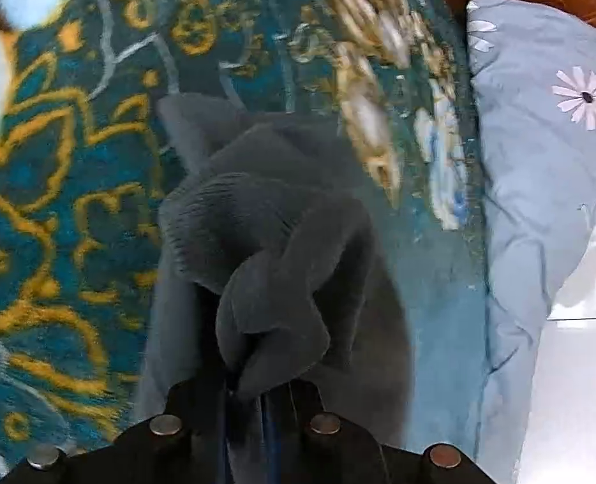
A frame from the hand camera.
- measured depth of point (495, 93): 59.2 centimetres
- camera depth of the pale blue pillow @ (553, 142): 55.9 centimetres
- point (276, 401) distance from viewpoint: 9.1 centimetres
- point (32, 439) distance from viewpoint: 8.2 centimetres
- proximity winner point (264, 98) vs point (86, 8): point (86, 8)
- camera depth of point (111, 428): 10.3 centimetres
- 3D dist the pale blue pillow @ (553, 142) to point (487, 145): 12.9 centimetres
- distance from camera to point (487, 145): 60.3 centimetres
